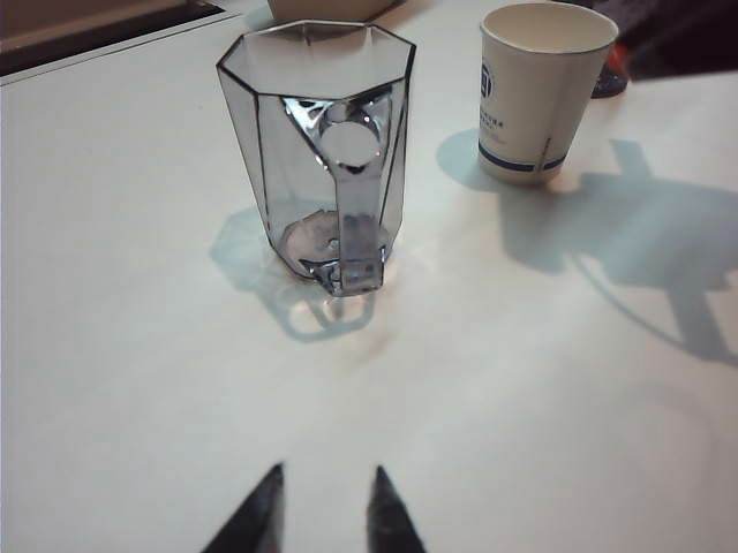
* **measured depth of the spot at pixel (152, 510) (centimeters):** 18.5
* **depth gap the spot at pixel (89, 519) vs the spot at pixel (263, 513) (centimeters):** 9.9
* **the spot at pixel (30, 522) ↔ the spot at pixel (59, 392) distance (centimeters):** 5.4
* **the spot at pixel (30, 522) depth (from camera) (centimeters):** 18.1
